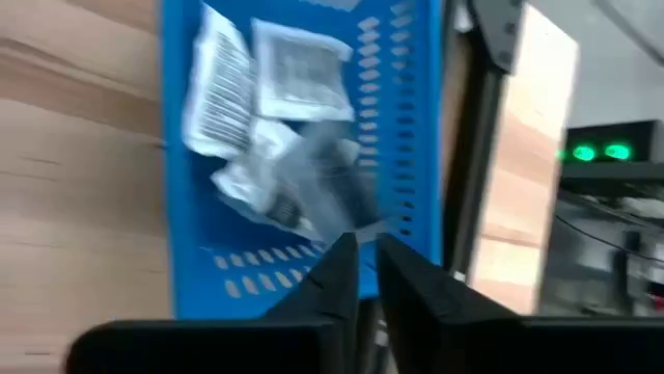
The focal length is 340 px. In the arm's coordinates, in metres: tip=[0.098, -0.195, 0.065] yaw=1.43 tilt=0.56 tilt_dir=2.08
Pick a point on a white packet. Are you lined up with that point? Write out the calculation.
White packet: at (224, 124)
Going straight down, the gripper lands at: (312, 225)
Offset right in the image ≈ -0.040 m
Offset up in the image ≈ 0.041 m
Image right, in the arm's axes = (cos(yaw), sin(yaw)) = (cos(1.43), sin(1.43)) = (0.140, 0.990)
Image up, in the arm's axes = (-sin(yaw), cos(yaw)) = (-0.990, 0.140)
Move = offset right × image right + offset up × image up = -0.040 × (0.140, 0.990) + 0.041 × (-0.990, 0.140) = (-0.046, -0.034) m
Goal = tip + move = (0.098, -0.195) + (-0.046, -0.034) = (0.052, -0.229) m
Distance to move = √((-0.046)² + (-0.034)²) = 0.057 m
Lined up (within 0.02 m)? 0.057 ≥ 0.02, so no
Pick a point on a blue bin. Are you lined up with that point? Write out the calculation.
Blue bin: at (392, 37)
Going straight down, the gripper lands at: (312, 225)
Offset right in the image ≈ 0.041 m
Offset up in the image ≈ 0.091 m
Image right, in the arm's axes = (cos(yaw), sin(yaw)) = (cos(1.43), sin(1.43)) = (0.140, 0.990)
Image up, in the arm's axes = (-sin(yaw), cos(yaw)) = (-0.990, 0.140)
Move = offset right × image right + offset up × image up = 0.041 × (0.140, 0.990) + 0.091 × (-0.990, 0.140) = (-0.084, 0.053) m
Goal = tip + move = (0.098, -0.195) + (-0.084, 0.053) = (0.014, -0.142) m
Distance to move = √((-0.084)² + 0.053²) = 0.099 m
Lined up (within 0.02 m)? 0.099 ≥ 0.02, so no
